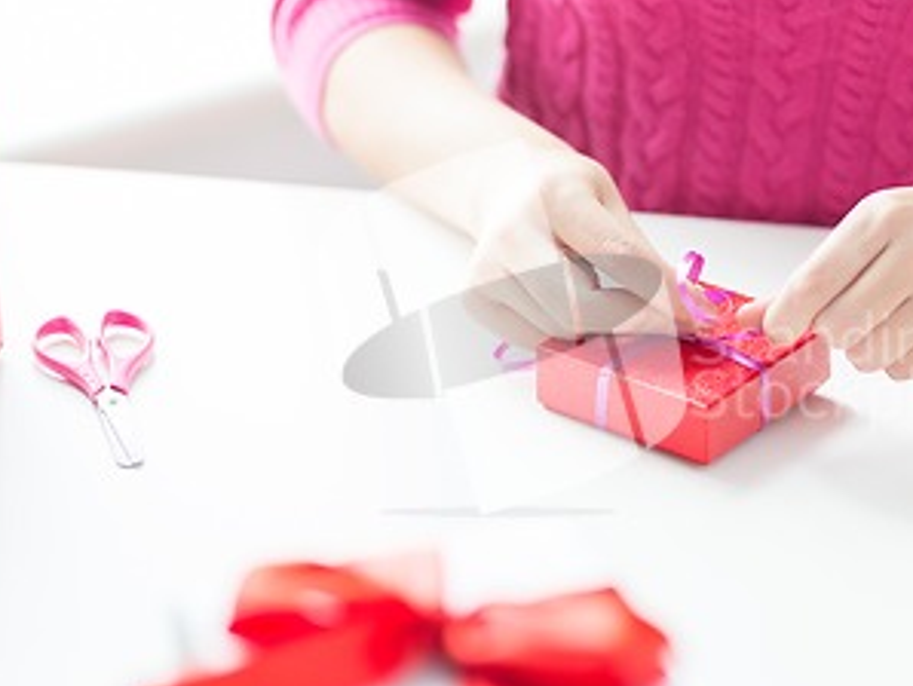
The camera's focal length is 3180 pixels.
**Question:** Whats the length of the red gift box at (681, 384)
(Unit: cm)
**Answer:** 12.8 cm

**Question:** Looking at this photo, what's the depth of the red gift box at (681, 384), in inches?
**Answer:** 54.6 in

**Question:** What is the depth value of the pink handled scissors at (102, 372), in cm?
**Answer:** 144.2 cm

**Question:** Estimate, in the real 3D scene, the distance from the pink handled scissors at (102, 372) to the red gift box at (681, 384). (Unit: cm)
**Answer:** 26.9 cm

